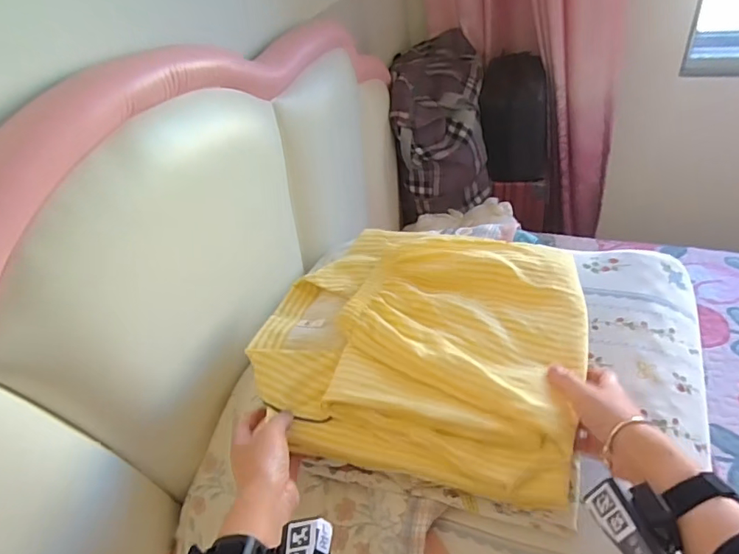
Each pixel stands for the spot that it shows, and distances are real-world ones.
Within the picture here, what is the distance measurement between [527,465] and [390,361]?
162 millimetres

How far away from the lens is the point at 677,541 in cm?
33.1

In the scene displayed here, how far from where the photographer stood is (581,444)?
0.48m

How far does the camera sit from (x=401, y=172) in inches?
47.96

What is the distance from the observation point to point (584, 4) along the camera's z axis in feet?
3.78

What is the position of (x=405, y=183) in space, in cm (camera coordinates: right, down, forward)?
(9.0, -23.0, 122.5)

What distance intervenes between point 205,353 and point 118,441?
5.18 inches

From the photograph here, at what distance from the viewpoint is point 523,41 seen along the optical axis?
1.33 meters

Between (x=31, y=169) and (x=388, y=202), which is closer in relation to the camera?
(x=31, y=169)

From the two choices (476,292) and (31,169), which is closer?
(31,169)

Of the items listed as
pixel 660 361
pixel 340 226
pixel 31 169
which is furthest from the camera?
pixel 340 226

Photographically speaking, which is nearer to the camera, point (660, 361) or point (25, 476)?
point (25, 476)

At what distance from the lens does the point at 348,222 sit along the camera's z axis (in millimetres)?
1004

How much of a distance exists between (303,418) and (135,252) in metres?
0.24

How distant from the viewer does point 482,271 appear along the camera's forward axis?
1.936 feet

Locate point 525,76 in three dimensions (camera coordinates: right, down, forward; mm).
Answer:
(364, -464, 1146)

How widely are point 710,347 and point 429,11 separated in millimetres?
1101

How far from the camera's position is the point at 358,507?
51.7cm

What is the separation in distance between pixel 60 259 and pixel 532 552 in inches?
19.90

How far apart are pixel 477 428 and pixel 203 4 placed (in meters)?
0.74

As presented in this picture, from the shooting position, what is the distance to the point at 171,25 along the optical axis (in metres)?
0.75

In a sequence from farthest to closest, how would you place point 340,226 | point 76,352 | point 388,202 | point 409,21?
point 409,21 → point 388,202 → point 340,226 → point 76,352

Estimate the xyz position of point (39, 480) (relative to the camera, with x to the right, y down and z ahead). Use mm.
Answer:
(-293, 181, 460)
